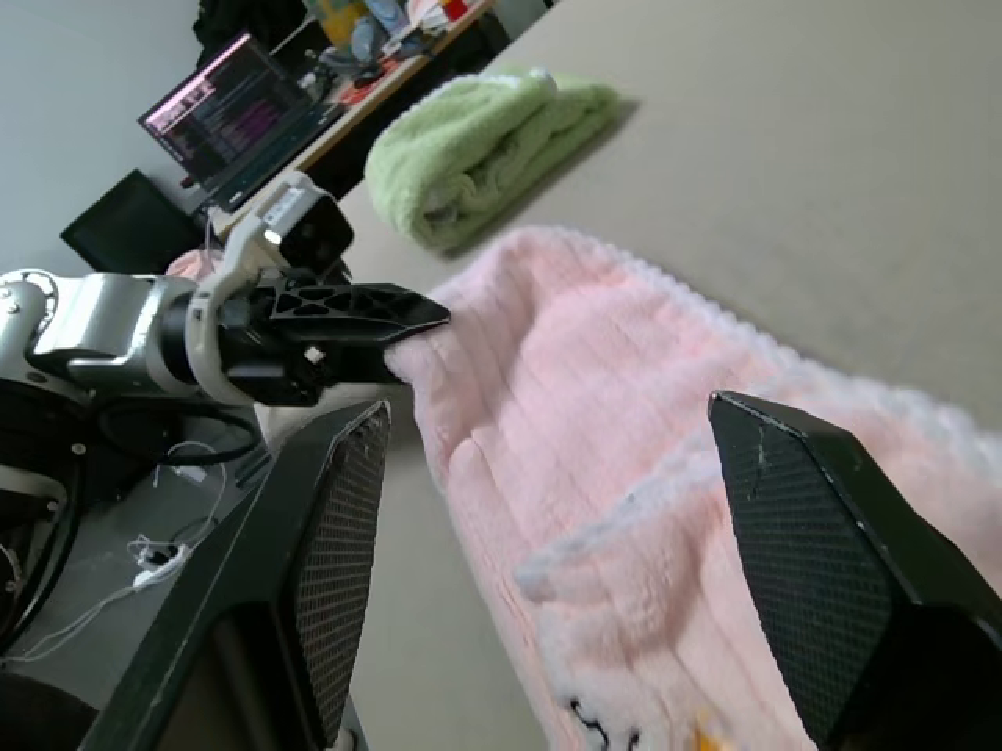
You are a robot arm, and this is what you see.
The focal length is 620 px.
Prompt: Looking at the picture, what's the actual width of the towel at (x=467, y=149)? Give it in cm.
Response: approximately 14.0 centimetres

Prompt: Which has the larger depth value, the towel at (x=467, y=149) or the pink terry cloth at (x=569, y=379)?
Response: the towel

